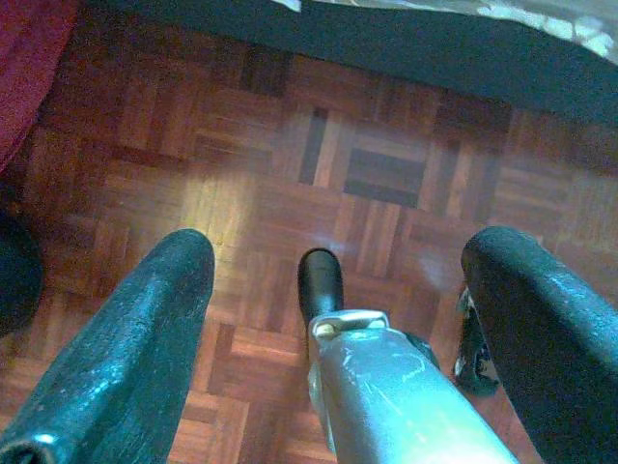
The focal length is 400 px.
### Estimate depth: the parquet floor at (291,193). Use m. Answer in a sentence.
The estimated depth of the parquet floor at (291,193) from the camera is 0.638 metres.

### Could you estimate how far the point at (448,299) is from the camera in m? Answer in a sentence.
From the lens, the point at (448,299) is about 0.664 metres away.

### Compare the depth of the point at (418,253) and the point at (140,268). Which is farther? Answer in a sentence.
Comparing the point at (140,268) and the point at (418,253), the more distant object is the point at (418,253).

### Estimate the camera's range to the point at (262,105). Use m. Answer in a sentence.
The z-distance from the camera to the point at (262,105) is 0.627 metres.

### What's the spatial distance between the point at (305,337) and the parquet floor at (291,193) in m? Answer in a sentence.
The actual distance between the point at (305,337) and the parquet floor at (291,193) is close to 0.237 metres.

### In the actual world, the point at (418,253) is how far from the point at (537,261) in m? Answer in a sentence.
The distance from the point at (418,253) to the point at (537,261) is 0.594 metres.

### Pick the nearer of the point at (537,261) and the point at (305,337). Answer in a sentence.
Between the point at (537,261) and the point at (305,337), the one more in the foreground is the point at (537,261).

### Find the distance between the point at (261,253) and the camera. Use m. Answer in a sentence.
The depth of the point at (261,253) is 0.640 metres.

